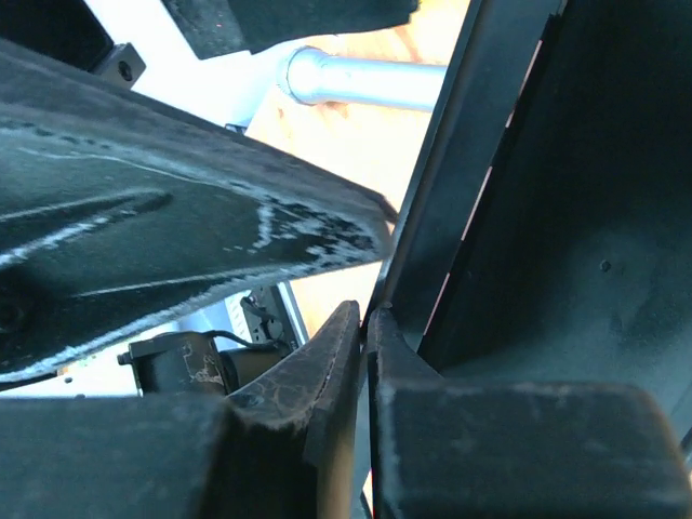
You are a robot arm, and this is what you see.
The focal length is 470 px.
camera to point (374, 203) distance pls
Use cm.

I'd say 7.1 cm.

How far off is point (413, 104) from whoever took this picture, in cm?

About 31.1 cm.

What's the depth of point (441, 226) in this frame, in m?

Roughly 0.136 m.

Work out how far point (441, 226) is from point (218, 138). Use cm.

8.5 cm or so.

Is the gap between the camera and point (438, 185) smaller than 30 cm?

Yep

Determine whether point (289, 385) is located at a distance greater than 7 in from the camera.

Nope

